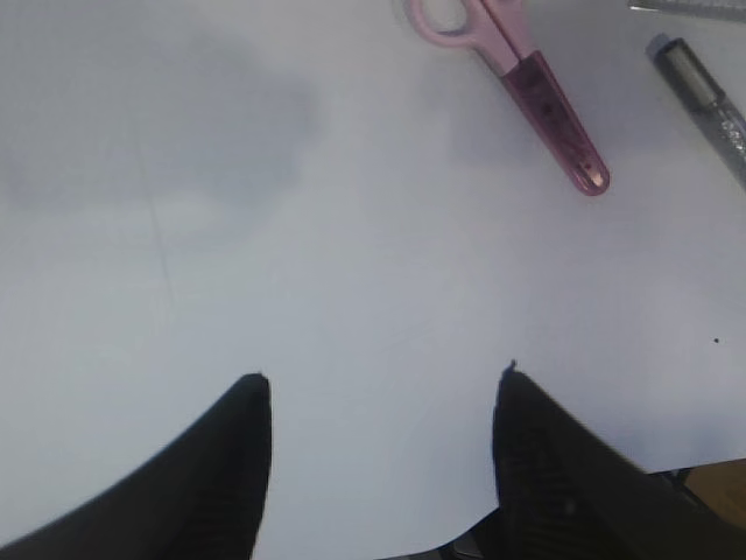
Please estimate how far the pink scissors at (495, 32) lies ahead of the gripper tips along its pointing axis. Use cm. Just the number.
15.1
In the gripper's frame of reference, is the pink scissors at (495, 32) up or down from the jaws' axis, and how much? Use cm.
7.5 up
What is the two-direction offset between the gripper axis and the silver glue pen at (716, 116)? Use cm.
14.4 right and 4.2 up
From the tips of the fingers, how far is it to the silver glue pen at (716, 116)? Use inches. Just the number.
8.4
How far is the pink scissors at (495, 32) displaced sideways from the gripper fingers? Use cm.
4.7 right
